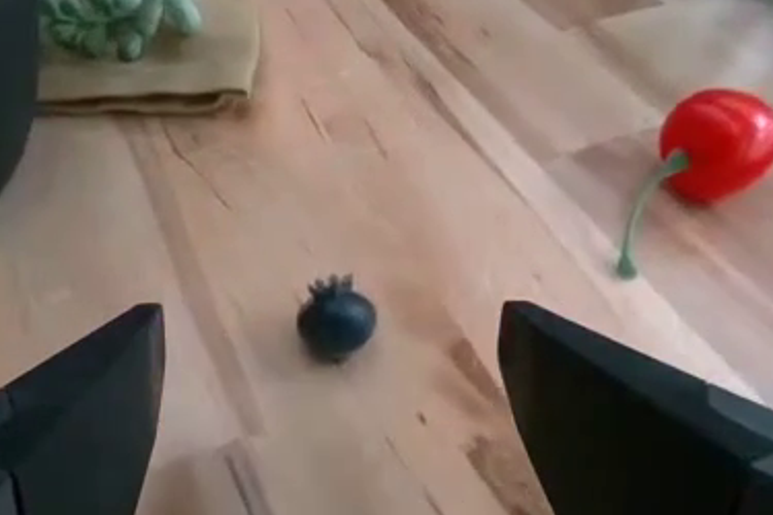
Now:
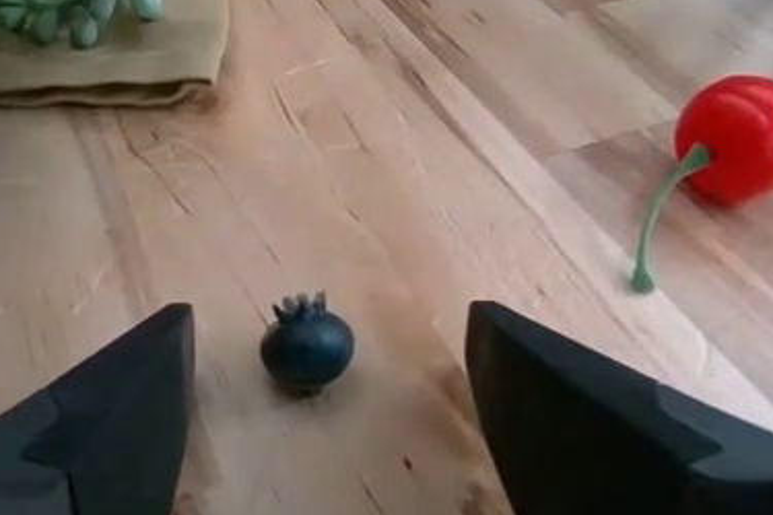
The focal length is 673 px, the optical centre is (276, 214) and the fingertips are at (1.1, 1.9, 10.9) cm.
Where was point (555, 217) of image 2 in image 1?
[552, 213]
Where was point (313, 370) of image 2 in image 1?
[340, 341]
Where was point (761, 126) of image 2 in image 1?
[732, 133]
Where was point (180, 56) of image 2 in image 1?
[217, 69]
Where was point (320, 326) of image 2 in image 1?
[348, 303]
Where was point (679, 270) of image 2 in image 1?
[661, 260]
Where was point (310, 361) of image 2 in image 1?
[338, 333]
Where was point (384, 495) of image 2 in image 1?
[402, 444]
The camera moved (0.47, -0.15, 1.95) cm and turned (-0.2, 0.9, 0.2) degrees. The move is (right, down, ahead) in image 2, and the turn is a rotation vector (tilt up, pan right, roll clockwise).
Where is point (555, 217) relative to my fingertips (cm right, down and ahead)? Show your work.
Match in image 1: (552, 213)
Lens distortion: small
Without the rotation = (552, 213) rotated by (0.2, -0.9, -0.2) degrees = (540, 210)
Parallax in x = 540 - 555 = -15 px
Pixels from centre = 540 - 276 = 264 px
Depth = (focal length * move right - pixels from centre * move ahead) / parallax = (673 * 0.47 - 264 * 1.95) / (-15) = (316.31 - 514.8) / (-15) = -198.49 / (-15) = 13.2 cm
Right of the camera = (x - centre x) * depth / focal length = (555 - 276) * 13.2 / 673 = 5.5 cm
Down from the camera = (y - centre y) * depth / focal length = (217 - 214) * 13.2 / 673 = 0.1 cm
Offset = (right, down, depth) - fingertips = (5.5, 0.1, 13.2) - (1.1, 1.9, 10.9) = (4.4, -1.8, 2.3) cm
Between the fingers? no
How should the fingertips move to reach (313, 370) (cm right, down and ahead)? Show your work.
Match in image 1: (340, 341)
Lens distortion: small
Without the rotation = (340, 341) rotated by (0.2, -0.9, -0.2) degrees = (330, 338)
Parallax in y = 338 - 370 = -32 px
Pixels from centre = 338 - 214 = 124 px
Depth = (focal length * move down - pixels from centre * move ahead) / parallax = (673 * (-0.15) - 124 * 1.95) / (-32) = (-100.95 - 241.8) / (-32) = -342.75 / (-32) = 10.7 cm
Right of the camera = (x - centre x) * depth / focal length = (313 - 276) * 10.7 / 673 = 0.6 cm
Down from the camera = (y - centre y) * depth / focal length = (370 - 214) * 10.7 / 673 = 2.5 cm
Offset = (right, down, depth) - fingertips = (0.6, 2.5, 10.7) - (1.1, 1.9, 10.9) = (-0.5, 0.6, -0.2) cm
Between the fingers? yes
